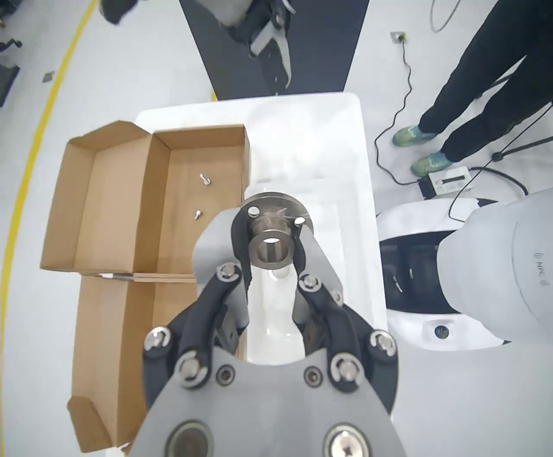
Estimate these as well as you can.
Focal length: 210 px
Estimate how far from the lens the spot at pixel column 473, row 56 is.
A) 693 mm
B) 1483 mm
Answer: A
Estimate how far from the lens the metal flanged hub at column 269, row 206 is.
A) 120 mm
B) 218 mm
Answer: A
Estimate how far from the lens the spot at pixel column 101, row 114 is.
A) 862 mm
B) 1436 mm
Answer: B
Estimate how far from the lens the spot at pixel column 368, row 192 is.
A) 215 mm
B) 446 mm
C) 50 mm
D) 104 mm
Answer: B
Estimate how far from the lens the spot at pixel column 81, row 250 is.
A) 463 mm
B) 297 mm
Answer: A
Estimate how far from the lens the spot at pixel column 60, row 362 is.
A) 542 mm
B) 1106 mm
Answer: B
